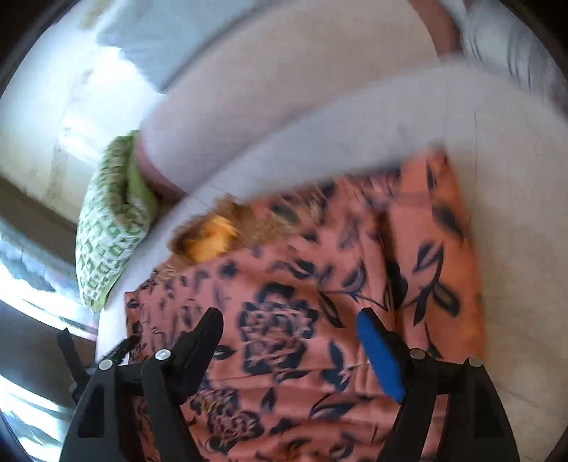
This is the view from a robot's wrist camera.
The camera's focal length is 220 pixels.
<question>Compare the depth of the point at column 119, row 236 and the point at column 356, row 303; which is closer to the camera?
A) the point at column 119, row 236
B) the point at column 356, row 303</question>
<answer>B)</answer>
<question>how far is it the point at column 356, row 303 to the point at column 109, row 317
A) 7.4 centimetres
B) 15.5 centimetres
C) 68.3 centimetres
D) 32.6 centimetres</question>
<answer>C)</answer>
<question>Estimate depth: the point at column 109, row 317.
A) 31.8 centimetres
B) 46.5 centimetres</question>
<answer>B)</answer>
<question>The point at column 331, row 74 is how far from the camera?
A) 105.9 centimetres
B) 48.4 centimetres
C) 10.1 centimetres
D) 22.2 centimetres</question>
<answer>D)</answer>
<question>How much distance separates the camera from the point at column 276, row 387?
A) 20.6 centimetres
B) 8.6 centimetres
C) 13.3 centimetres</question>
<answer>C)</answer>
<question>Find the depth of the point at column 190, row 154.
A) 348.4 centimetres
B) 72.6 centimetres
C) 159.1 centimetres
D) 33.2 centimetres</question>
<answer>D)</answer>
<question>How long would a straight line from the point at column 276, row 387 to the point at column 331, row 74 be?
A) 21.5 centimetres
B) 35.3 centimetres
C) 13.1 centimetres</question>
<answer>B)</answer>
